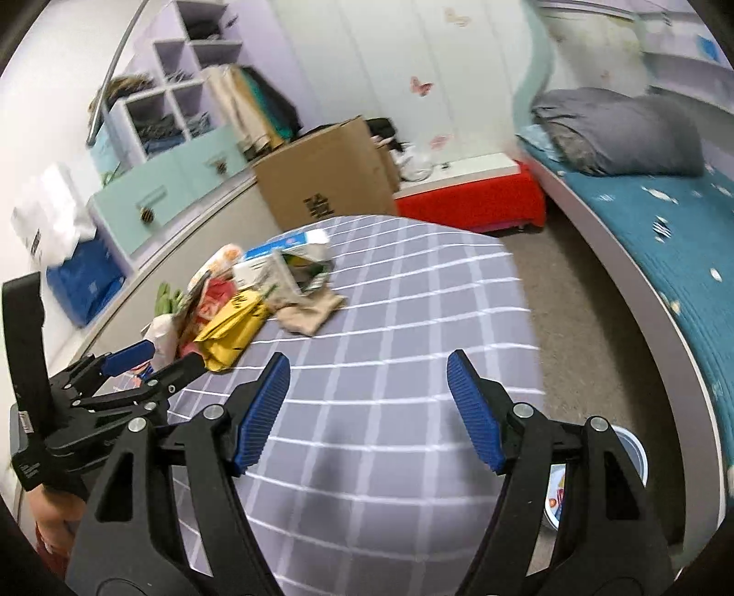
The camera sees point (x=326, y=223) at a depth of 46cm.
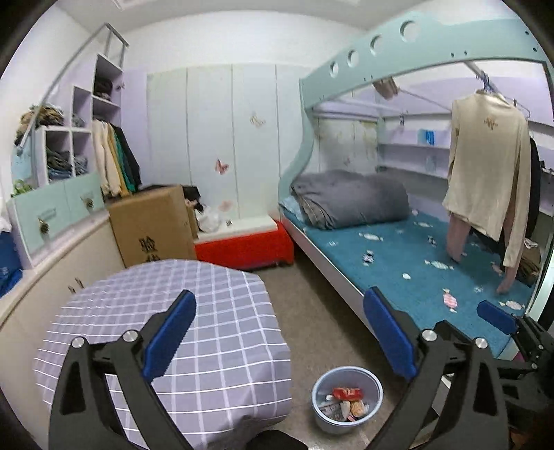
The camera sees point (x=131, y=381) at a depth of 5cm.
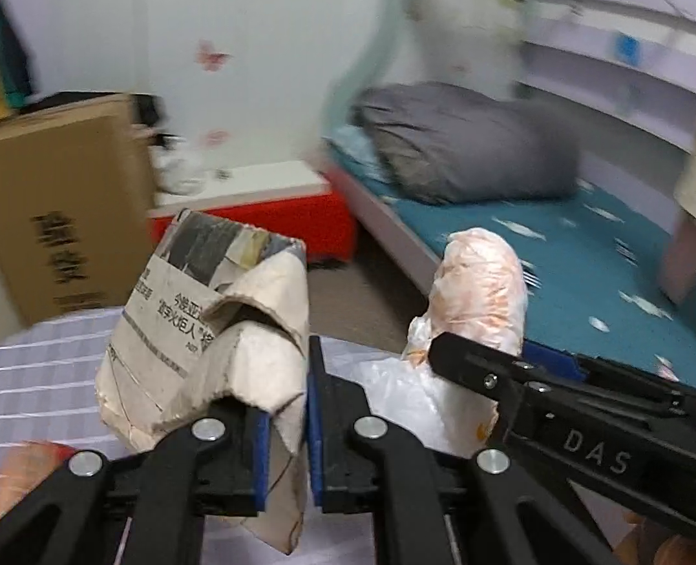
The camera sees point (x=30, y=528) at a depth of 4cm.
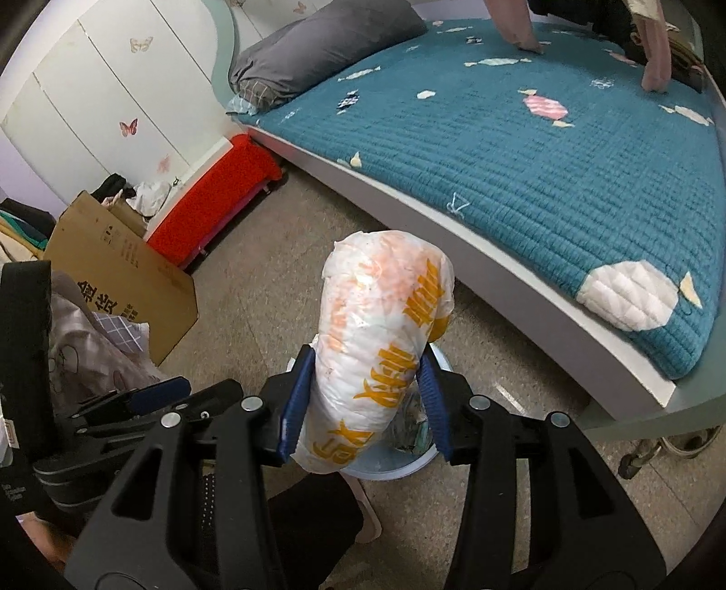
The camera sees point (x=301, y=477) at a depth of 60cm.
